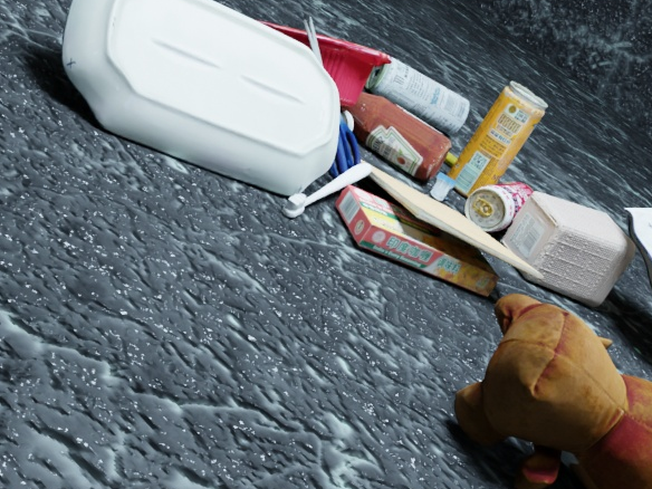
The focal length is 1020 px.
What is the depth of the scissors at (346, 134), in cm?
99.4
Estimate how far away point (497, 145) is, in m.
1.225
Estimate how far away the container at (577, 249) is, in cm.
115.1
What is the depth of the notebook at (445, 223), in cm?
103.4
